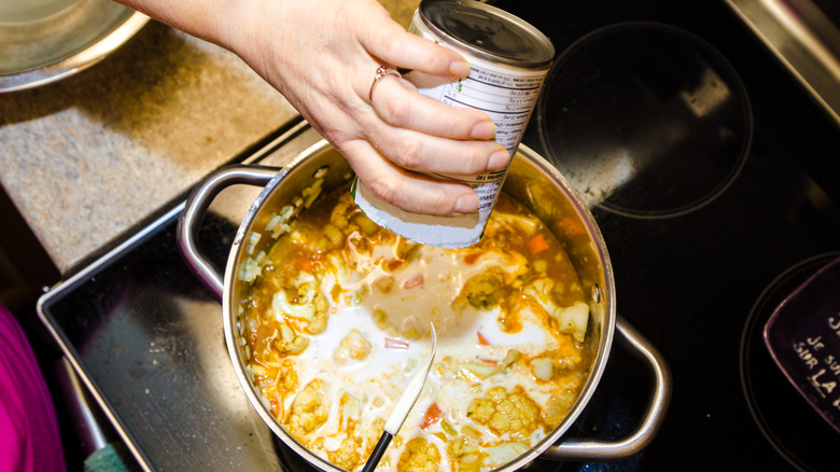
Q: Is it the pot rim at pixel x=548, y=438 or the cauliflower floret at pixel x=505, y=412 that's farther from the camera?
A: cauliflower floret
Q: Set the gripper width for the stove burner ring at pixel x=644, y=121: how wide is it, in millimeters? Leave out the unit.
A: 158
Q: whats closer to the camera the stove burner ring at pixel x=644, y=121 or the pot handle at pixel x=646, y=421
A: pot handle
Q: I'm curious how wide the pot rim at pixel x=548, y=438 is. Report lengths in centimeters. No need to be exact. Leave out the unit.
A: 24
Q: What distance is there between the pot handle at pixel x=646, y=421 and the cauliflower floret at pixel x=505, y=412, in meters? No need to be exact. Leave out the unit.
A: 0.10
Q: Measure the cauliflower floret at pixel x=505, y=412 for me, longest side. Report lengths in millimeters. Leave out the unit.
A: 47
